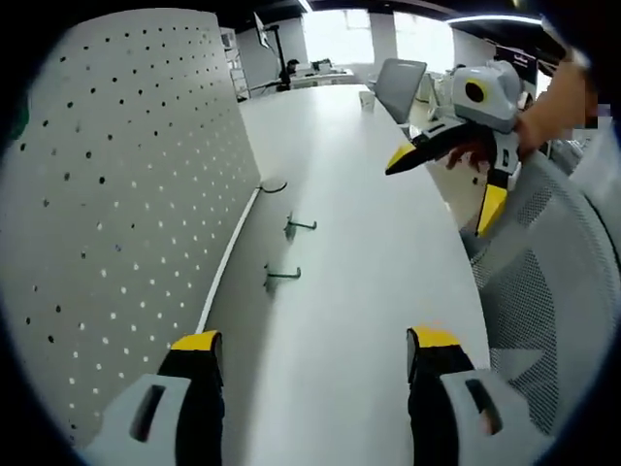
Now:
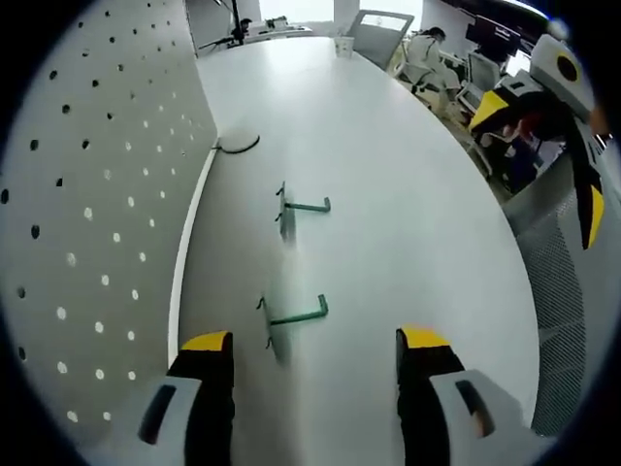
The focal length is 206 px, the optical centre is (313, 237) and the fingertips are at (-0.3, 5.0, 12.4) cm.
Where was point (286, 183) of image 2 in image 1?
[294, 211]
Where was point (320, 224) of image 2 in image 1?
[308, 235]
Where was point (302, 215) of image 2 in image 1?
[299, 229]
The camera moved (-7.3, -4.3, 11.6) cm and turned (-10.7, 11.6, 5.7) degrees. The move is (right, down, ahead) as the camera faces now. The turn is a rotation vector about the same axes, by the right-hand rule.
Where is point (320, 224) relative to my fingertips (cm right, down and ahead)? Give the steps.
In image 1: (308, 235)
Lens distortion: small
Corrected for the turn = (308, 235) rotated by (10.7, -11.6, -5.7) degrees = (263, 198)
Shift in x = 263 - 320 = -57 px
Pixels from centre = 263 - 313 = -50 px
Depth = (focal length × move right - pixels from centre × move ahead) / shift = (206 × (-7.3) - (-50) × 11.6) / (-57) = (-1503.8 - (-580)) / (-57) = -923.8 / (-57) = 16.2 cm
Right of the camera = (x - centre x) × depth / focal length = (320 - 313) × 16.2 / 206 = 0.6 cm
Down from the camera = (y - centre y) × depth / focal length = (224 - 237) × 16.2 / 206 = -1.0 cm
From the fingertips = (right, down, depth) - fingertips = (0.6, -1.0, 16.2) - (-0.3, 5.0, 12.4) = (0.9, -6.0, 3.8) cm
Would closing now pinch that exact spot? no
